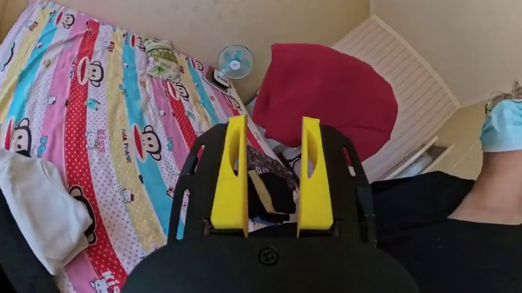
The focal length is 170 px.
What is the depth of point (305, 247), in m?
0.049
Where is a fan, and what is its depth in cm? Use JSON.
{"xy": [234, 63], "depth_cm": 152.0}
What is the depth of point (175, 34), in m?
1.186
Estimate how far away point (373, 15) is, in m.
2.183
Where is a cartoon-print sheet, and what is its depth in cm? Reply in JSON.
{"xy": [121, 143], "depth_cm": 54.6}
